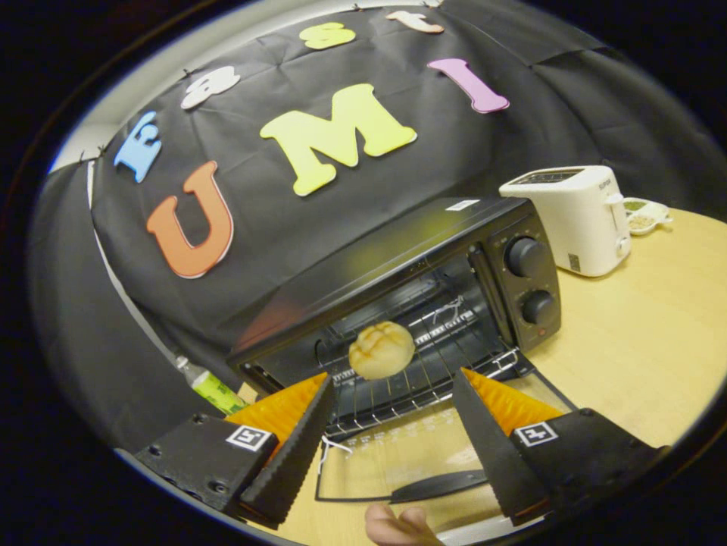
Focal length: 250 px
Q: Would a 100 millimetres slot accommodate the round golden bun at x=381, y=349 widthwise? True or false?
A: true
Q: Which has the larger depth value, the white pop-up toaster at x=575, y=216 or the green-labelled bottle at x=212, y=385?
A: green-labelled bottle
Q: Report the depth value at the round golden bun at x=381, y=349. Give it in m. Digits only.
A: 0.221
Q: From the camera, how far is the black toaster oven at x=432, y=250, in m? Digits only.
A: 0.173
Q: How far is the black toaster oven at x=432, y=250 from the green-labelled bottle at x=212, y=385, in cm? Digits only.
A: 44.9
